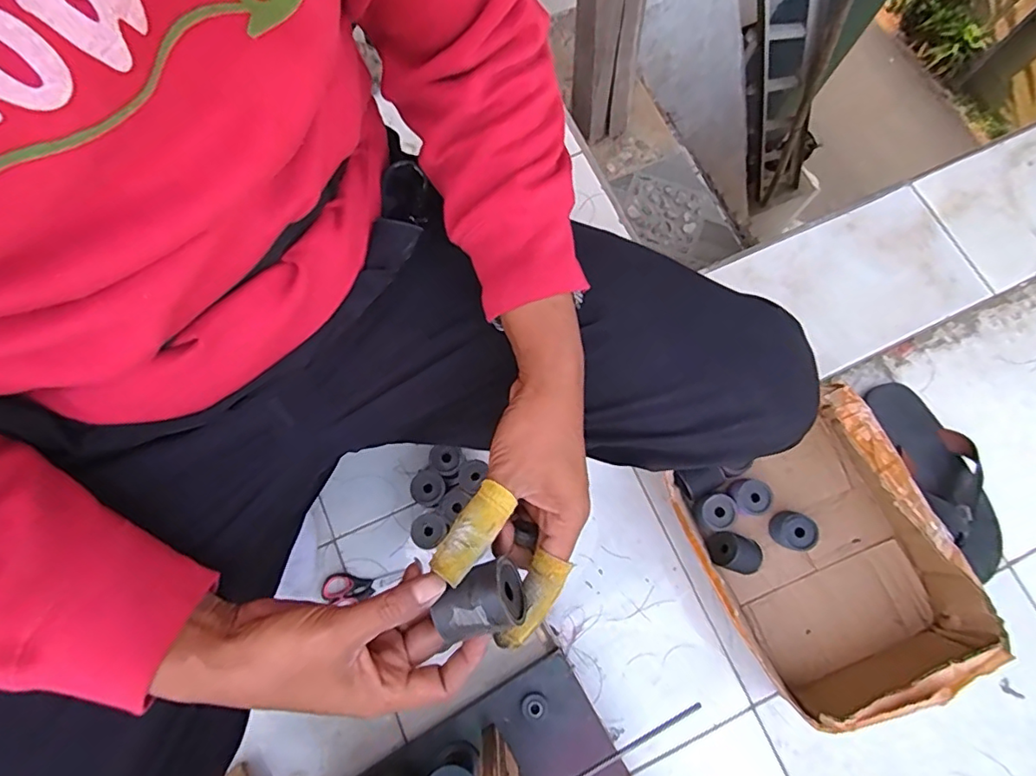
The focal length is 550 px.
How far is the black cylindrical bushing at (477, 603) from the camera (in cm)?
35.6
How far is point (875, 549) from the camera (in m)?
0.579
